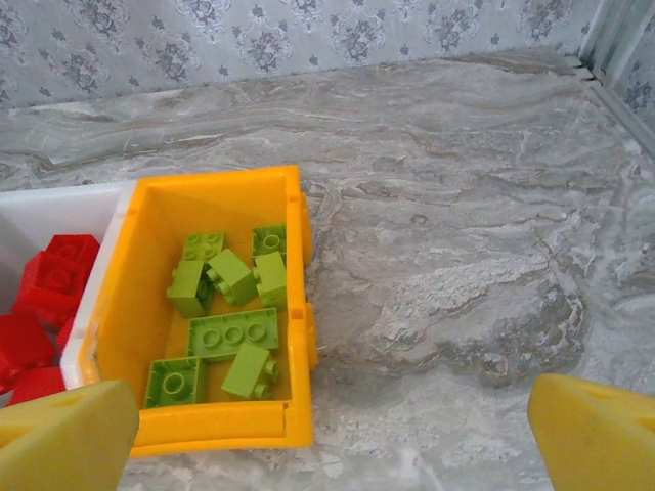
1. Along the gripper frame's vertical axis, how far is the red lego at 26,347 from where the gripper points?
Down: 9.8 cm.
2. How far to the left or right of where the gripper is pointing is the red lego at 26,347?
Left: 19.8 cm.
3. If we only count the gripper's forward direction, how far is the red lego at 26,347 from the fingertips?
13.7 cm.
